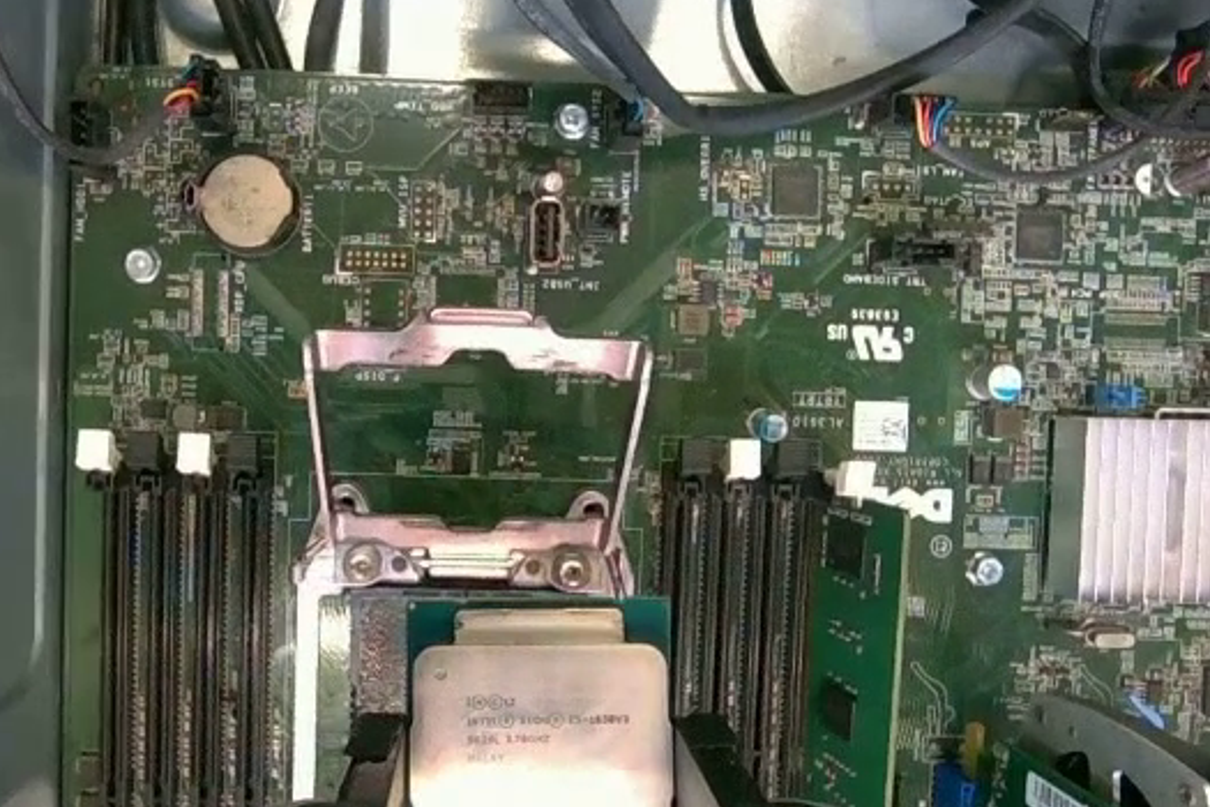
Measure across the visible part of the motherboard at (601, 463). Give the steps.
Actual span: about 23.3 cm
Opposite edges: (77, 463), (1142, 463)
Span in pixels = 1142 - 77 = 1065 px
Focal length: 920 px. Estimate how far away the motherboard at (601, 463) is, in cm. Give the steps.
Distance from the camera = focal length * actual span / span in pixels = 920 * 23.3 / 1065 = 20.1 cm
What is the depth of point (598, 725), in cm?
14.9
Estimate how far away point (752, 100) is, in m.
0.20
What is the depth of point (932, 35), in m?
0.22
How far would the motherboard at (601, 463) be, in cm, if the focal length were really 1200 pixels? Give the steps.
Distance from the camera = focal length * actual span / span in pixels = 1200 * 23.3 / 1065 = 26.3 cm
